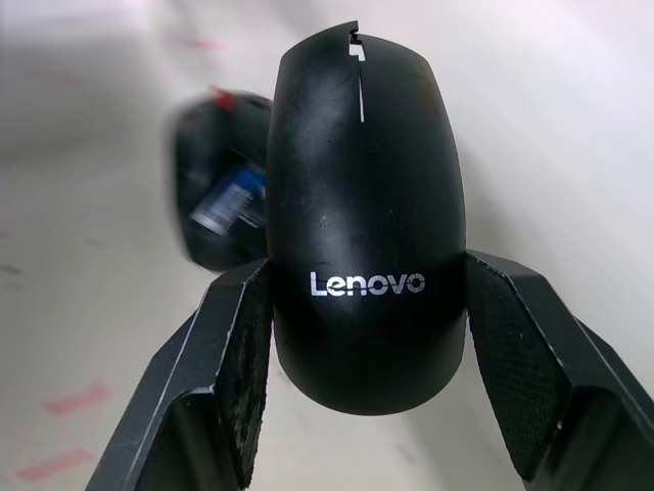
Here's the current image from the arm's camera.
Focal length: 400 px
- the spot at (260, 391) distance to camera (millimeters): 78
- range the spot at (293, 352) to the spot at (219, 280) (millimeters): 26
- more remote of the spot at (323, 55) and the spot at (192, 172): spot at (192, 172)
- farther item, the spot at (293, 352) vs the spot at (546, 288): spot at (293, 352)
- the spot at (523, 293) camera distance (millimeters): 69
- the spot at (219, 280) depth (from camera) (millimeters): 80
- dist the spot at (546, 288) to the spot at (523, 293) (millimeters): 4
